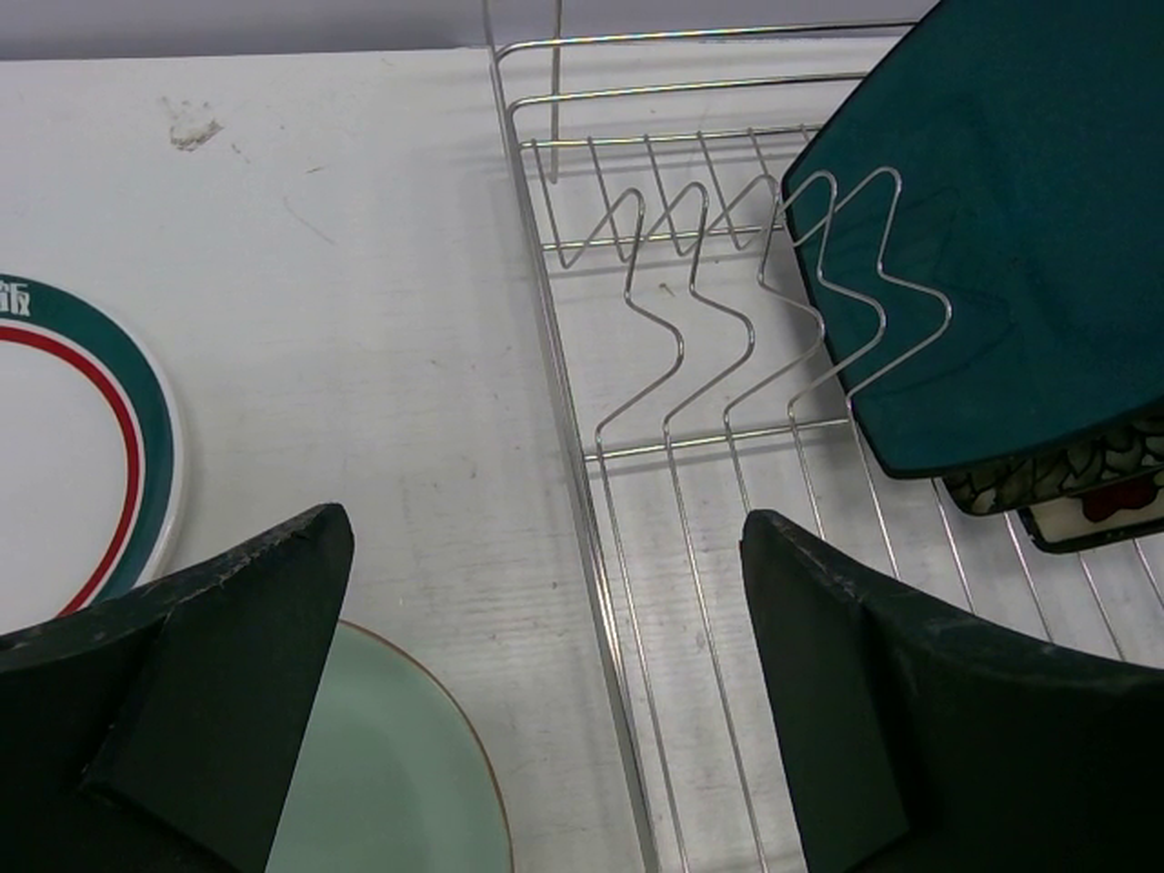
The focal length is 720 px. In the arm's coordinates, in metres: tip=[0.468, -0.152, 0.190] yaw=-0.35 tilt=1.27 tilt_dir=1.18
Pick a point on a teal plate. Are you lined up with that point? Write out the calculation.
Teal plate: at (393, 786)
Where the gripper would land if lowered straight down: (510, 630)
Offset right in the image ≈ -0.043 m
Offset up in the image ≈ -0.062 m
Image right, in the arm's axes = (cos(yaw), sin(yaw)) = (cos(-0.35), sin(-0.35)) = (0.939, -0.343)
Image up, in the arm's axes = (-sin(yaw), cos(yaw)) = (0.343, 0.939)
Move = offset right × image right + offset up × image up = -0.043 × (0.939, -0.343) + (-0.062) × (0.343, 0.939) = (-0.062, -0.043) m
Goal = tip + move = (0.468, -0.152) + (-0.062, -0.043) = (0.406, -0.195) m
Length of the move = √((-0.062)² + (-0.043)²) = 0.075 m
Lined up (within 0.02 m)? 0.075 ≥ 0.02, so no
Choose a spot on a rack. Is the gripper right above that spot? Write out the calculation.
Rack: at (701, 408)
Where the gripper would land if lowered straight down: (510, 630)
Offset right in the image ≈ 0.091 m
Offset up in the image ≈ 0.108 m
Image right, in the arm's axes = (cos(yaw), sin(yaw)) = (cos(-0.35), sin(-0.35)) = (0.939, -0.343)
Image up, in the arm's axes = (-sin(yaw), cos(yaw)) = (0.343, 0.939)
Move = offset right × image right + offset up × image up = 0.091 × (0.939, -0.343) + 0.108 × (0.343, 0.939) = (0.122, 0.070) m
Goal = tip + move = (0.468, -0.152) + (0.122, 0.070) = (0.590, -0.082) m
Length of the move = √(0.122² + 0.070²) = 0.141 m
Lined up (within 0.02 m)? 0.141 ≥ 0.02, so no
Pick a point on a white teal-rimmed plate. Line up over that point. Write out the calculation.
White teal-rimmed plate: at (91, 444)
Where the gripper would land if lowered straight down: (510, 630)
Offset right in the image ≈ -0.184 m
Offset up in the image ≈ 0.073 m
Image right, in the arm's axes = (cos(yaw), sin(yaw)) = (cos(-0.35), sin(-0.35)) = (0.939, -0.343)
Image up, in the arm's axes = (-sin(yaw), cos(yaw)) = (0.343, 0.939)
Move = offset right × image right + offset up × image up = -0.184 × (0.939, -0.343) + 0.073 × (0.343, 0.939) = (-0.148, 0.132) m
Goal = tip + move = (0.468, -0.152) + (-0.148, 0.132) = (0.320, -0.020) m
Length of the move = √((-0.148)² + 0.132²) = 0.198 m
Lined up to begin with (within 0.02 m)? 0.198 ≥ 0.02, so no
